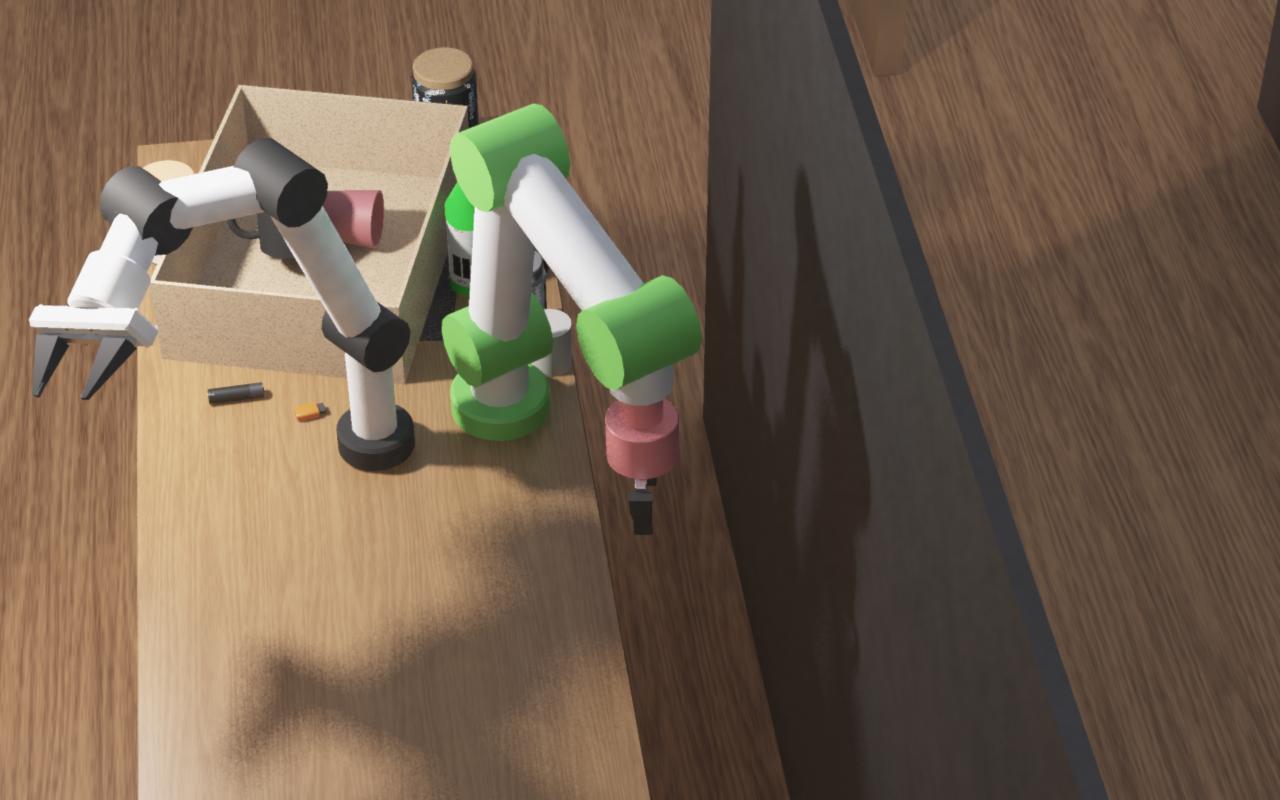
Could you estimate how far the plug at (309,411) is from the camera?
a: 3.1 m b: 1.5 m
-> a: 3.1 m
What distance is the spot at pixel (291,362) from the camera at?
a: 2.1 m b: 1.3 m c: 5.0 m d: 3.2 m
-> d: 3.2 m
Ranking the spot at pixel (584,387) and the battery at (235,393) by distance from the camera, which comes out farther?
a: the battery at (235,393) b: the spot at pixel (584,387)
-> b: the spot at pixel (584,387)
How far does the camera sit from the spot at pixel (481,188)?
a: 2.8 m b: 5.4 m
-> a: 2.8 m
